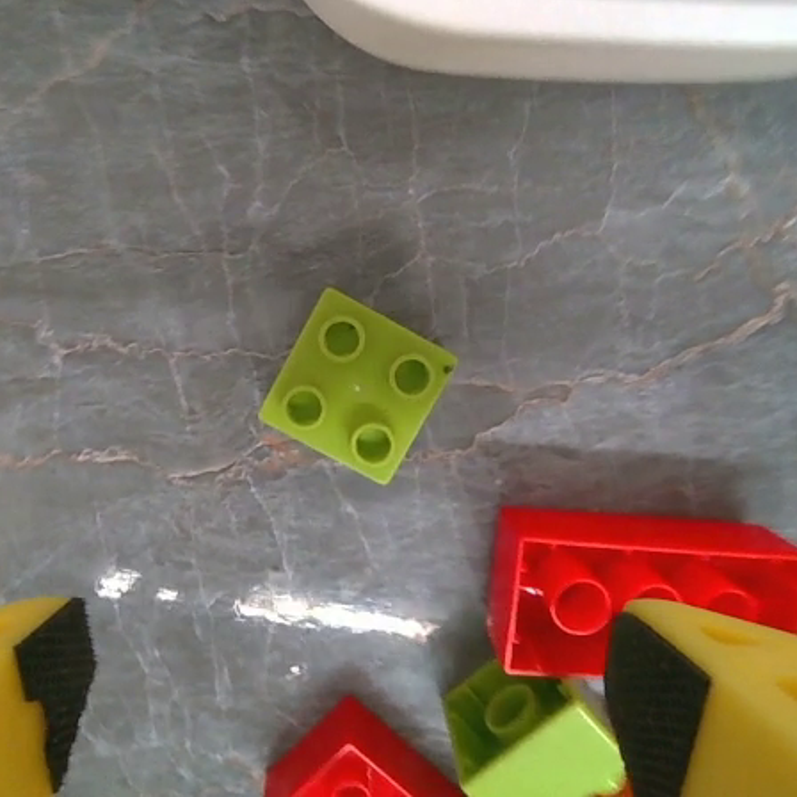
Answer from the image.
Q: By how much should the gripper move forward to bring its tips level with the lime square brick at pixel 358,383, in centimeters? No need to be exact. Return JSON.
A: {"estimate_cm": 6}
